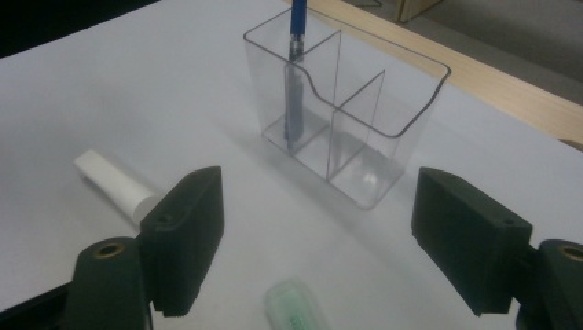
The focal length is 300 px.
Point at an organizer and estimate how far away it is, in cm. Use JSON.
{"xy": [367, 99], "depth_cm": 21.5}
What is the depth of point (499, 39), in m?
1.543
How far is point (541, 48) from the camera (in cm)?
148.6
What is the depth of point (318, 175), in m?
0.260
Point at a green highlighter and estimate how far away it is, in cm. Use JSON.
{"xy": [294, 314], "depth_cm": 17.9}
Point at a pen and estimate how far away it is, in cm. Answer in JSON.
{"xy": [294, 85], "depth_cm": 19.9}
